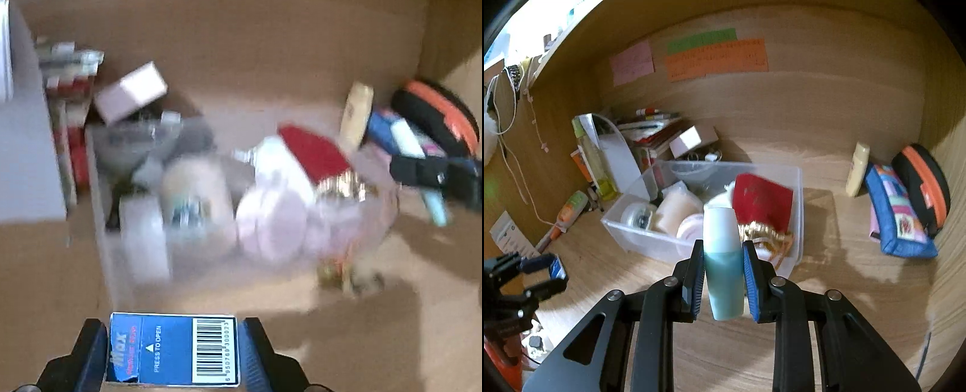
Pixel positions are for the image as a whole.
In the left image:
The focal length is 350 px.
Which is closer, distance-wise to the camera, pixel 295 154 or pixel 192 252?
pixel 192 252

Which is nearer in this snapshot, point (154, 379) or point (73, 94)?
point (154, 379)

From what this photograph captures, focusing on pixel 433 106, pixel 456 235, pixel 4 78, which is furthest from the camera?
pixel 433 106

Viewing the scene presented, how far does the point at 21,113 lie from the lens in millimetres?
239

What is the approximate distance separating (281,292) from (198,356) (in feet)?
0.571

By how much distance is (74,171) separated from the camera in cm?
31.5

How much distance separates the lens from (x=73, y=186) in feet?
1.040

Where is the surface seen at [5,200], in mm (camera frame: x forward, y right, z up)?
(276, -221, 1)

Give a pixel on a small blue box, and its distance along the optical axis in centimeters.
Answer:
[174, 350], 10.8 centimeters

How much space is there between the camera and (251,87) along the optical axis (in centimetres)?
45.5

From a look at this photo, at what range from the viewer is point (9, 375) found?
0.170 meters

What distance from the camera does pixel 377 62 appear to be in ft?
1.627

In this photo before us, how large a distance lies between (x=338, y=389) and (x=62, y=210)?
0.286 m

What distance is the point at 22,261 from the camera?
0.252 meters

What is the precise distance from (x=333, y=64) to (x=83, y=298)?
44.4 centimetres

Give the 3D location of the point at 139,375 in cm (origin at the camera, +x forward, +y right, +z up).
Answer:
(10.0, -3.2, -5.9)

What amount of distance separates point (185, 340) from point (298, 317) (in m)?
0.165

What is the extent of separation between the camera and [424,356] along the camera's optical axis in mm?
238
